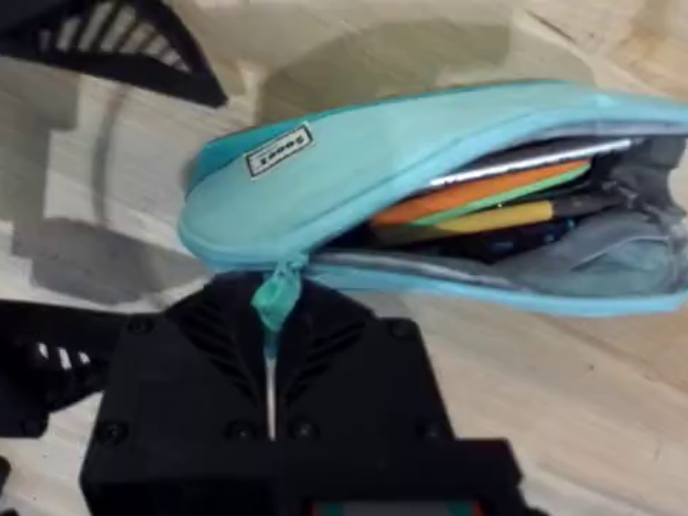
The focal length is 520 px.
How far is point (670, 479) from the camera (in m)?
0.35
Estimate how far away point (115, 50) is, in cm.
18.1
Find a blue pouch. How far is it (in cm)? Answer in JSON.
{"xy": [294, 178], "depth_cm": 22.4}
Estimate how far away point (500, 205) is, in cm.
26.4
